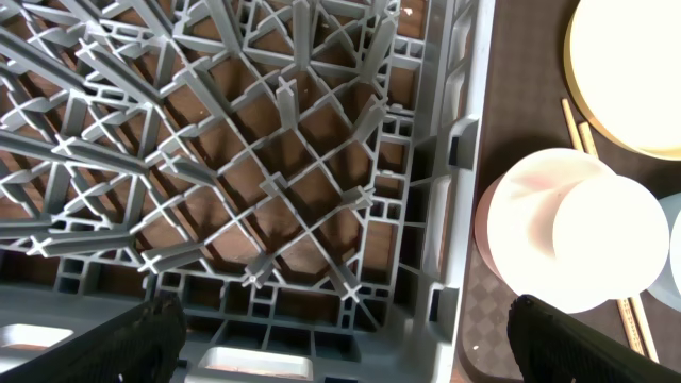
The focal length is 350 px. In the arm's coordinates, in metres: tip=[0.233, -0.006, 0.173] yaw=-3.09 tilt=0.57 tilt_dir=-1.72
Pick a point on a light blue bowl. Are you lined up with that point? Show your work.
Light blue bowl: pixel (661, 288)
Where the gripper would land: (312, 257)
Offset right in the image ≈ 0.279 m
Offset up in the image ≈ -0.021 m
Image right, in the arm's axes = (cos(yaw), sin(yaw)) = (cos(-3.09), sin(-3.09)) = (-0.999, -0.052)
Image up, in the arm's axes = (-sin(yaw), cos(yaw)) = (0.052, -0.999)
Move = offset right × image right + offset up × image up = 0.279 × (-0.999, -0.052) + (-0.021) × (0.052, -0.999) = (-0.280, 0.006) m
Target = tip + move = (0.233, -0.006) + (-0.280, 0.006) = (-0.047, 0.000) m
Length of the move = √((-0.280)² + 0.006²) = 0.280 m
Lined up (within 0.02 m)? 0.280 ≥ 0.02, so no
